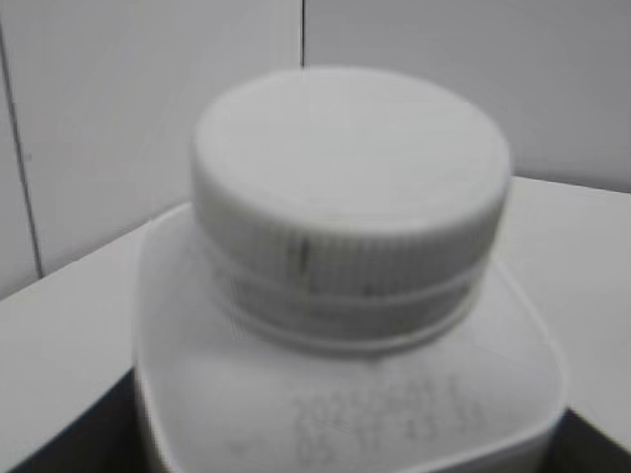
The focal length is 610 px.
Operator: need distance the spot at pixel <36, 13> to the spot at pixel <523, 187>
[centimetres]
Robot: 46.0
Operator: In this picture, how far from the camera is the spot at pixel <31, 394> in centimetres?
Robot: 32.7
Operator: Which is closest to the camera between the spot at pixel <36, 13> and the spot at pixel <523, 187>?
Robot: spot at pixel <36, 13>
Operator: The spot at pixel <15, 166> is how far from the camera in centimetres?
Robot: 44.3
